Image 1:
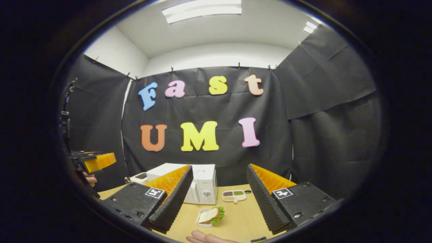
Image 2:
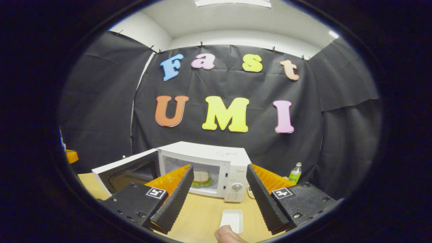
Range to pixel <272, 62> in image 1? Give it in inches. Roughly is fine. 55 inches
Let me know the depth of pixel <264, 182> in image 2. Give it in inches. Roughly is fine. 4 inches
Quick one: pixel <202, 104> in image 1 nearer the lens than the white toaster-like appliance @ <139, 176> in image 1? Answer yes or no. No
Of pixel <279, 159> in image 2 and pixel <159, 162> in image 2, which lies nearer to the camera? Pixel <159, 162> in image 2
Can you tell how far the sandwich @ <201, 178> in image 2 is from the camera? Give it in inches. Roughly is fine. 19 inches
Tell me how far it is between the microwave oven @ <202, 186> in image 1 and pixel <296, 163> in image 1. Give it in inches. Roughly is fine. 34 inches
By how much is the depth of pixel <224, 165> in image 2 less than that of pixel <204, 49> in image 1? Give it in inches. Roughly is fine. 46 inches
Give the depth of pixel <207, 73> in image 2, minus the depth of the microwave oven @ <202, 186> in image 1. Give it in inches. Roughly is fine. 15 inches
